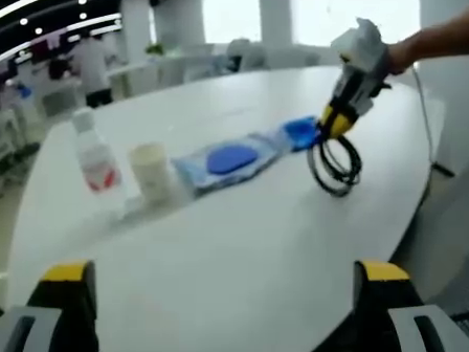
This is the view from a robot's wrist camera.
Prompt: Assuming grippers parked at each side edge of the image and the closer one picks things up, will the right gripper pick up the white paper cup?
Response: no

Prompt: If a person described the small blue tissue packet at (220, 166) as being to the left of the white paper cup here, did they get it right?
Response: no

